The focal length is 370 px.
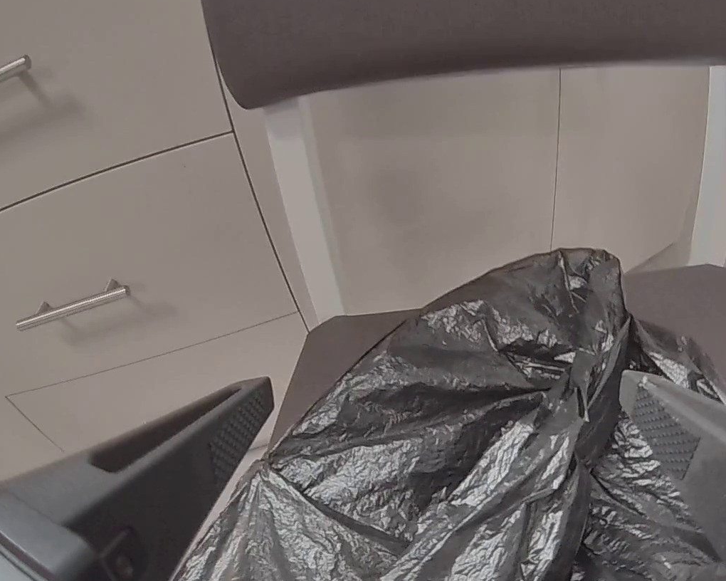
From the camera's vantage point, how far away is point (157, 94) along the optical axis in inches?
10.75

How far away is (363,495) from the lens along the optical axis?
164mm

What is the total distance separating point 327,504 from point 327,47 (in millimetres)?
222

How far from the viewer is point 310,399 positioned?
239mm

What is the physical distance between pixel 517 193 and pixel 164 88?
41.4 centimetres

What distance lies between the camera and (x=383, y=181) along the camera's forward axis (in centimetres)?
38.0

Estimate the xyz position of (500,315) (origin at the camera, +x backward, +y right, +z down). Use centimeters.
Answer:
(-20.7, 7.9, 1.6)

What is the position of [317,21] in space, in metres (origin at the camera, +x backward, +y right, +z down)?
(-0.161, -0.030, -0.137)

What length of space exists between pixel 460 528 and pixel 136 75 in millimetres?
365

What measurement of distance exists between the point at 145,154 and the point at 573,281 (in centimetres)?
36.2

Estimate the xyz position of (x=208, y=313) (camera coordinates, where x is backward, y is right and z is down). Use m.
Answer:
(-0.422, -0.174, 0.030)

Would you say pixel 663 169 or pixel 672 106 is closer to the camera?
pixel 672 106

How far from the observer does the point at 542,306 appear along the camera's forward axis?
0.203m

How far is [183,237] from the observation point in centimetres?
36.0

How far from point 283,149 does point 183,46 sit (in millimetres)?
146

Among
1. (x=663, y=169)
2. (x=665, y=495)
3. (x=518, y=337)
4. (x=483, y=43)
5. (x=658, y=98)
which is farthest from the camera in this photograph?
(x=663, y=169)

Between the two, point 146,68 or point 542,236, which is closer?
point 146,68

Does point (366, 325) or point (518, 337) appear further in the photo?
point (366, 325)

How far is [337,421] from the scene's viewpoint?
0.616ft

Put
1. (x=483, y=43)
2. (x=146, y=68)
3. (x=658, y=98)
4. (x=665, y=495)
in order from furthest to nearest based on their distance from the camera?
(x=658, y=98) > (x=146, y=68) > (x=483, y=43) > (x=665, y=495)

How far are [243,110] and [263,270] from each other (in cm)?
17.1

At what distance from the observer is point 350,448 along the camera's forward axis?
0.582 feet

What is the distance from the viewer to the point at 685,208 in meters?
0.572
